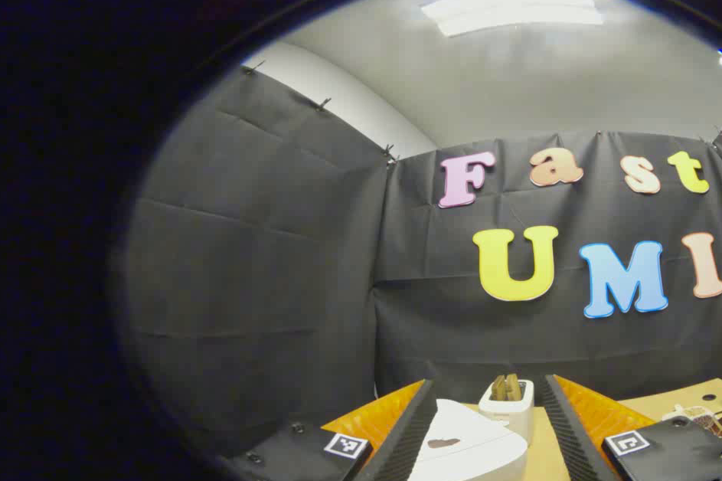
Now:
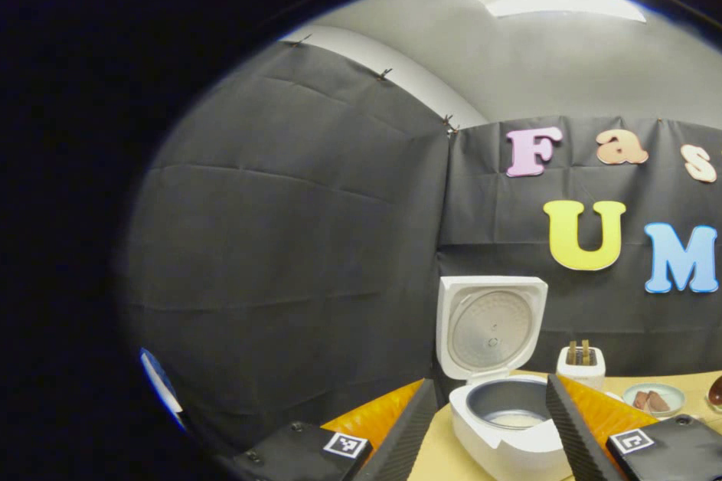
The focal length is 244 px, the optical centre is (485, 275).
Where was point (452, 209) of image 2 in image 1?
[386, 243]
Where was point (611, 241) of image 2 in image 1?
[543, 268]
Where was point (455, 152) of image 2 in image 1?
[392, 184]
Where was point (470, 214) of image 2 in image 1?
[403, 248]
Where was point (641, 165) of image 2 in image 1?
[576, 183]
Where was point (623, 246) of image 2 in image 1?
[557, 272]
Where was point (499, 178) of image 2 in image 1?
[431, 209]
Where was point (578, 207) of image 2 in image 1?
[508, 235]
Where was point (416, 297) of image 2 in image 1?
[352, 334]
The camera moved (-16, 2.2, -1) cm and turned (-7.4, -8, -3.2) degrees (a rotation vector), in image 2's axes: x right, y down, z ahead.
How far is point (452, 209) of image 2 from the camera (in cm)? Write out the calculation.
Same point in image 1: (386, 243)
Lens distortion: too large to triangulate
Depth ≈ 124.5 cm
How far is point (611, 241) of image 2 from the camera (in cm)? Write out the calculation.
Same point in image 1: (543, 268)
Lens distortion: too large to triangulate
Depth ≈ 92.4 cm
